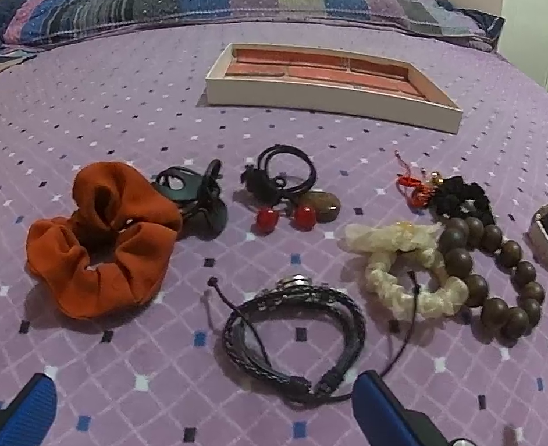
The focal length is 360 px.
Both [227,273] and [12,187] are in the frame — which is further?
[12,187]

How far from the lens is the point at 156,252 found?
18.4 centimetres

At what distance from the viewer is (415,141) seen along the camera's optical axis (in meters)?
0.385

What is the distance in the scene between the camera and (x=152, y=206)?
0.192 metres

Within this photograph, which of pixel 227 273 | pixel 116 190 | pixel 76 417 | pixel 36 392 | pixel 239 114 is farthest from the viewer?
pixel 239 114

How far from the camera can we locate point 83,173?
18.1cm

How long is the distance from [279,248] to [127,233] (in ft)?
0.312

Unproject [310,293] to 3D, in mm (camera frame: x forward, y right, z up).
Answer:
(188, 20, -37)

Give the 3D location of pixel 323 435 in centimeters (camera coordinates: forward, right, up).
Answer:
(14.4, 2.7, -9.6)

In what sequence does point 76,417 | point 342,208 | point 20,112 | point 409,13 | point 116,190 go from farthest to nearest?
point 409,13, point 20,112, point 342,208, point 116,190, point 76,417

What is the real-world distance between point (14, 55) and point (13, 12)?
0.344 metres

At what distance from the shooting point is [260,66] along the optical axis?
1.898 feet

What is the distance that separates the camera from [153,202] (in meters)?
0.196

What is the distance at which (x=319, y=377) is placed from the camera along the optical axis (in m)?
0.164

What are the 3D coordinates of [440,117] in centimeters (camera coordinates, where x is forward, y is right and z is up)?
(41.8, 21.9, 13.9)

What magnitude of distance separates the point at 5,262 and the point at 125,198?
0.372 ft

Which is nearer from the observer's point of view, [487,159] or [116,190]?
[116,190]

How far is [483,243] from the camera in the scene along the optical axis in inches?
9.44

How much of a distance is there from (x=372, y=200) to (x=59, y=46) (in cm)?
123.2

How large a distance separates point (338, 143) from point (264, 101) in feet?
0.402

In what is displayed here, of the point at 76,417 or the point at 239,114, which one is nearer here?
the point at 76,417

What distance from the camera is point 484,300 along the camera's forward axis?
0.609ft

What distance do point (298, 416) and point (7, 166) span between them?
37.1cm
